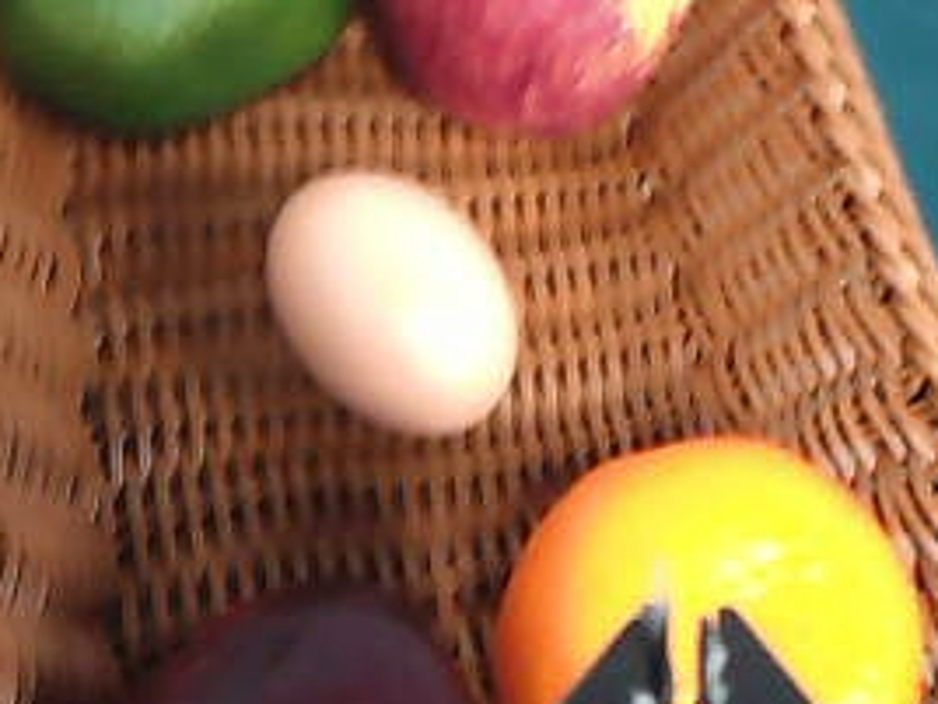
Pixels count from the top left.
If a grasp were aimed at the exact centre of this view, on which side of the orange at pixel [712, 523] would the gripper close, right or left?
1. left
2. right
1. left

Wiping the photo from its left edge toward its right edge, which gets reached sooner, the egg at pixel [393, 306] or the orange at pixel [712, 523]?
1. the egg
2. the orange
1. the egg

